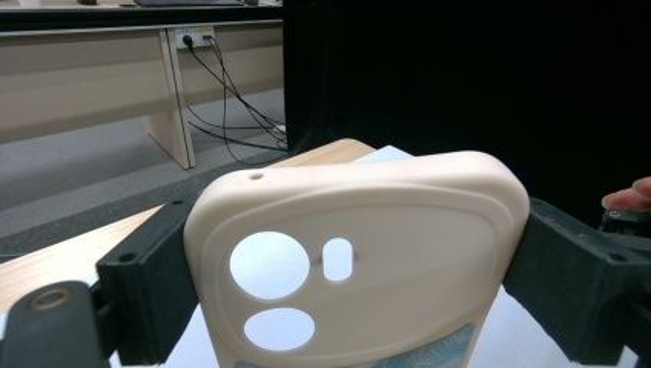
Has the point at (426, 301) got more than 2 inches of space between it and the camera? Return JSON. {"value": true}
How far does the camera sit from the point at (252, 82) in inches? Return JSON. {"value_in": 69.1}
Can you see whether the point at (625, 321) or the point at (191, 190) is farther from the camera? Return JSON. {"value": "point at (191, 190)"}
From where the camera stands, is the point at (290, 46) or the point at (452, 353) closer? Return JSON. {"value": "point at (452, 353)"}
How much distance lies between the point at (191, 190) and the point at (625, 321), point to point in inches? Return JSON. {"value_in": 66.1}
What depth does the camera see the point at (160, 302) at in inches? Return JSON. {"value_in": 2.7}
Could you work out the distance between the point at (426, 301) and the point at (252, 82) in inches? Return JSON. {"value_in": 71.3}
